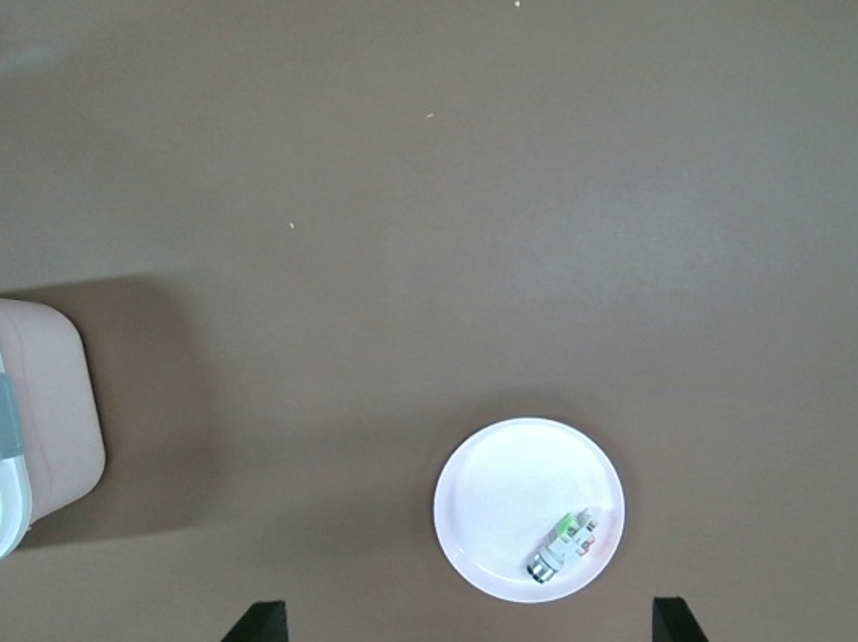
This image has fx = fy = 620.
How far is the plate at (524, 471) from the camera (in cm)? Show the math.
Physical size: about 18.3 cm
Opposite edges: (435, 511), (623, 511)
Size in pixels = 623 - 435 = 188 px
Distance = focal length * physical size / size in pixels = 620 * 18.3 / 188 = 60.4 cm
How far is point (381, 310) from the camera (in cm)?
59.5
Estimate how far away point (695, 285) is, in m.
0.585
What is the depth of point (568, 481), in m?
0.602
